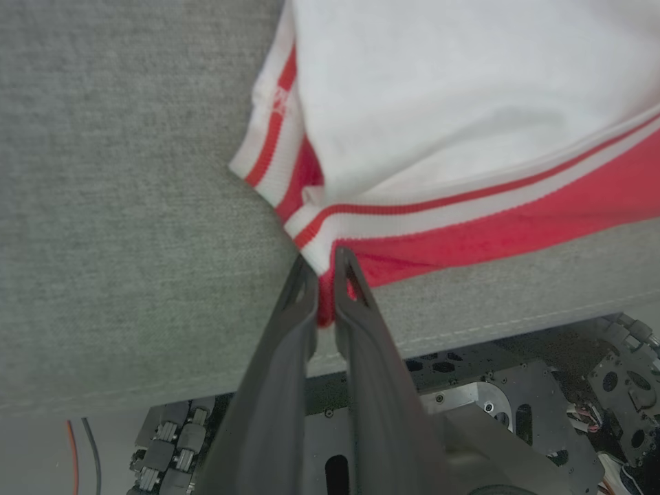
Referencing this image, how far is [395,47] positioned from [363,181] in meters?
0.037

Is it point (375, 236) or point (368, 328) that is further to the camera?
point (375, 236)

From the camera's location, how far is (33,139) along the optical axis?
0.077m

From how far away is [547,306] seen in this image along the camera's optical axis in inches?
5.55

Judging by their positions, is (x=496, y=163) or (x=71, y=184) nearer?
(x=71, y=184)

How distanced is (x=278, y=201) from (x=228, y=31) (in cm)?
4.5

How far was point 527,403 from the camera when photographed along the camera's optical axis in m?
0.412

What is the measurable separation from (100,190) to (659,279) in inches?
8.82

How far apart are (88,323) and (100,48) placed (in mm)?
74

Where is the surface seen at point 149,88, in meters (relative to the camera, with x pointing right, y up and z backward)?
(-0.046, 0.040, -0.081)

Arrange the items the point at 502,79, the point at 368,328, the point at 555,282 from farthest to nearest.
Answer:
the point at 555,282
the point at 502,79
the point at 368,328

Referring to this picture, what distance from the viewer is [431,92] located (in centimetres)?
9.4

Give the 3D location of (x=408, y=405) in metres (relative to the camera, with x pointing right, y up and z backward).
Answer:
(0.014, -0.027, -0.060)

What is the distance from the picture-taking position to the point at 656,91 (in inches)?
4.51

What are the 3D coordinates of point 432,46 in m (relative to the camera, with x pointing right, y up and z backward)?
(0.028, 0.056, -0.091)

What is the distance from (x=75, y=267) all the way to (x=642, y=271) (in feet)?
0.711

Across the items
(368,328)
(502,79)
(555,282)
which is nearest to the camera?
(368,328)

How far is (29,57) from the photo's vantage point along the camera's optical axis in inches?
2.86

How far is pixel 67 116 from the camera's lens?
7.8cm

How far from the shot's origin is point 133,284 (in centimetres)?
9.3

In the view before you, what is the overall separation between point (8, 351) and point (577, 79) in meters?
0.193

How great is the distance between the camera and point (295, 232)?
0.093m
